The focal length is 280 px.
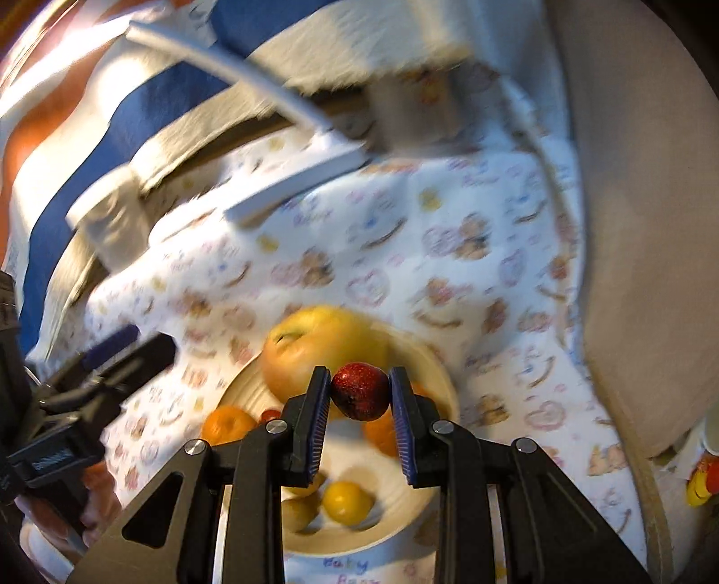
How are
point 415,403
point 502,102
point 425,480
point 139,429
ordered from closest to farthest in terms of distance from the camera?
point 425,480
point 415,403
point 502,102
point 139,429

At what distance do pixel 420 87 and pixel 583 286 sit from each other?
208mm

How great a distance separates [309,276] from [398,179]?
0.11m

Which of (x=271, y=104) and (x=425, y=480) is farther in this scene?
(x=271, y=104)

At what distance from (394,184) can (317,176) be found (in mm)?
59

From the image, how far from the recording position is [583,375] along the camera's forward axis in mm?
183

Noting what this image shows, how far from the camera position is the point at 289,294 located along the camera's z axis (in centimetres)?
24.5

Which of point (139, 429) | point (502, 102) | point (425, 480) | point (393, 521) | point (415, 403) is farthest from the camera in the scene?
point (139, 429)

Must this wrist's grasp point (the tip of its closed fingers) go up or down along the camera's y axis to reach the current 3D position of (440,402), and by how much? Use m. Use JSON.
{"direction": "down", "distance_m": 0.031}

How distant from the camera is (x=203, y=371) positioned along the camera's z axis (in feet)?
0.94

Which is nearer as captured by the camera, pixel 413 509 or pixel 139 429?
pixel 413 509

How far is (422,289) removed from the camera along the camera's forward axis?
22.6cm

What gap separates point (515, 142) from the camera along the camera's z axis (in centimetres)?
19.2

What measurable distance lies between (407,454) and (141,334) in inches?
14.26

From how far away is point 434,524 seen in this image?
5.22 inches

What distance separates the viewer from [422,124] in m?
0.18

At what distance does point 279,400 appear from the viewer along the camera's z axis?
177 millimetres

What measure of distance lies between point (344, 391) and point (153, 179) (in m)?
0.30

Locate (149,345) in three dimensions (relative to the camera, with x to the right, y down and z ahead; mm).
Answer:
(-104, 21, 107)

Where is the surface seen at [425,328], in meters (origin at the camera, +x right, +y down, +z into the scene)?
(0.057, 0.022, 0.234)

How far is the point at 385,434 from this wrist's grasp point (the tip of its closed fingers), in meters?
0.05

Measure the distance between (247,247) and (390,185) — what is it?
12.5 cm

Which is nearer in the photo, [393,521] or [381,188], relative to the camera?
[393,521]

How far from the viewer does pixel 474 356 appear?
231mm

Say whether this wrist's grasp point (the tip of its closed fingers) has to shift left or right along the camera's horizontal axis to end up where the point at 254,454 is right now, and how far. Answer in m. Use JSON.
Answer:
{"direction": "left", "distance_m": 0.029}

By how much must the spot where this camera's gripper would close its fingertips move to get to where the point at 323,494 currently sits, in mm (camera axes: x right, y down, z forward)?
(-26, 94, 25)

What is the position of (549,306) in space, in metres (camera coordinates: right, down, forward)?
(0.191, 0.003, 0.231)
